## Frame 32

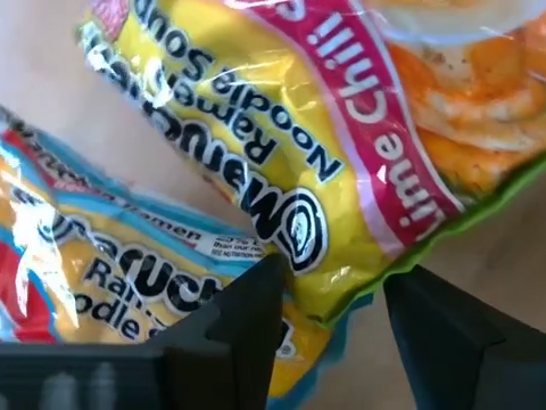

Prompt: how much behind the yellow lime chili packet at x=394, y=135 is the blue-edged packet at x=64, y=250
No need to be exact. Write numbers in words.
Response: Thirty-five millimetres.

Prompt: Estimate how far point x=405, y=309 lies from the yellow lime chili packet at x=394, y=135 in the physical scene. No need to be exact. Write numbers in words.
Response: Forty-one millimetres.

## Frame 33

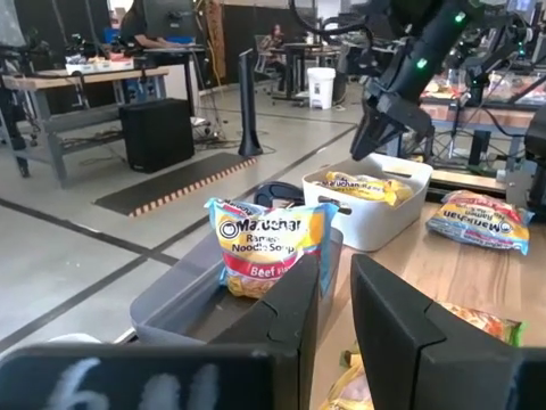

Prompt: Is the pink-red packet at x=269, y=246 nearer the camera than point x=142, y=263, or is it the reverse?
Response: The pink-red packet at x=269, y=246.

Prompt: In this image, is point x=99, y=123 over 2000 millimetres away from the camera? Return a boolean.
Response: True

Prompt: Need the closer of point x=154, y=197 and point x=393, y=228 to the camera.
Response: Point x=393, y=228.

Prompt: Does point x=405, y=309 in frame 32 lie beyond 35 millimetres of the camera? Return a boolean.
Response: True

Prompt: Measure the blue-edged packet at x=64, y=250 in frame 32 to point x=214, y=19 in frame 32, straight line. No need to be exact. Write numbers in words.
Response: Eighty-two millimetres.

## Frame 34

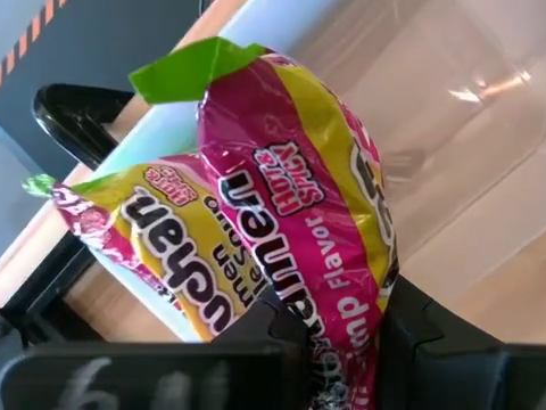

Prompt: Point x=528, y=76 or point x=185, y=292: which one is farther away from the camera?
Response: Point x=528, y=76.

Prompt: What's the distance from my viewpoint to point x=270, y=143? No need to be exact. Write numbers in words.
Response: Sixty-eight millimetres.

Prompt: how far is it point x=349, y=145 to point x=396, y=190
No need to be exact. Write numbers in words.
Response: One hundred thirty-six millimetres.

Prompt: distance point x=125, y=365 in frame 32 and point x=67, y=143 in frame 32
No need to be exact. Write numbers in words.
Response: One hundred forty-eight millimetres.

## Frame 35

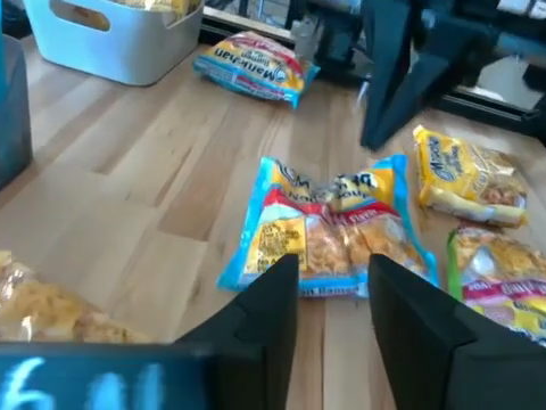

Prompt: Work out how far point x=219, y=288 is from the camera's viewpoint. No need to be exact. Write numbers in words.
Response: Two hundred forty-two millimetres.

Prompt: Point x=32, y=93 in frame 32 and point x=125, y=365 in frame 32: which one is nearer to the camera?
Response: Point x=125, y=365 in frame 32.

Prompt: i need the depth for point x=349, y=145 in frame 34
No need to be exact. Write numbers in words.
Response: Seventy-two millimetres.

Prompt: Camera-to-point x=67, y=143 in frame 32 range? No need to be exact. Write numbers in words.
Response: One hundred sixty millimetres.

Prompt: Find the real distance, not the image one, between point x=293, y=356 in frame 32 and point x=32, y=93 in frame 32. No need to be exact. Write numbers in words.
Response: One hundred forty-eight millimetres.

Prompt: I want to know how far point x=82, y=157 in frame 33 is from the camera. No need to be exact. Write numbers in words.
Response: Three thousand nine hundred thirty-seven millimetres.

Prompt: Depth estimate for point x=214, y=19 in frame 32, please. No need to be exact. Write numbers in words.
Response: Ninety-three millimetres.

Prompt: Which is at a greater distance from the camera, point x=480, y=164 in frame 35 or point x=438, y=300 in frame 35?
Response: Point x=480, y=164 in frame 35.

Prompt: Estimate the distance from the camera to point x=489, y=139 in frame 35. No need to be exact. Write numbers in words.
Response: Five hundred twenty-five millimetres.

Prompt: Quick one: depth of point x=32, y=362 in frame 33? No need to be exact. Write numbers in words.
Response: Thirty-six millimetres.

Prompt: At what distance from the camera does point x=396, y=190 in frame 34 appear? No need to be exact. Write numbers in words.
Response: One hundred ninety-eight millimetres.

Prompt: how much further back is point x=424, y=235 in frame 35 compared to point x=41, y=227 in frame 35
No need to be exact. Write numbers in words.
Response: Seventy-three millimetres.

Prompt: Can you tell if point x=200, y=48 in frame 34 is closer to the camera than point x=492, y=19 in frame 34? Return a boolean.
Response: True

